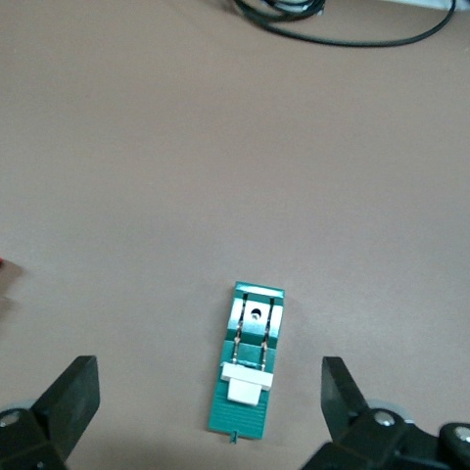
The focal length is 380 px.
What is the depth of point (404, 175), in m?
0.390
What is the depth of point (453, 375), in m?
0.326
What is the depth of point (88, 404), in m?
0.141
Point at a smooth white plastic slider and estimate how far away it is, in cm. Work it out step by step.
Position in the image: (246, 382)
Edges: (240, 402), (249, 368)
Span in pixels = sqrt((249 - 240)^2 + (402 - 368)^2) = 35 px
Actual span: about 2.4 cm
Depth = focal length * actual span / span in pixels = 380 * 2.4 / 35 = 26.1 cm
